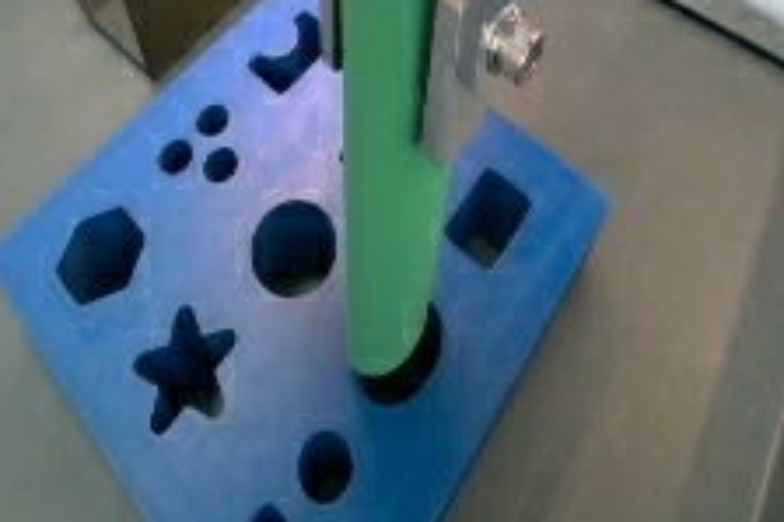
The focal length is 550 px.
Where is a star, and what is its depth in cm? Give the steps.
Position in the image: (183, 373)
Endpoints: (144, 378), (228, 353)
Size in the image = sqrt((228 - 144)^2 + (378 - 353)^2) = 88 px
Actual size: about 3.9 cm
Depth = focal length * actual size / size in the image = 550 * 3.9 / 88 = 24.4 cm
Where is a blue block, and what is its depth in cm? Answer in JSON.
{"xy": [99, 278], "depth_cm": 30.2}
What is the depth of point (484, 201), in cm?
31.1
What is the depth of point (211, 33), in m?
0.420
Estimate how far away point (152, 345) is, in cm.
25.2
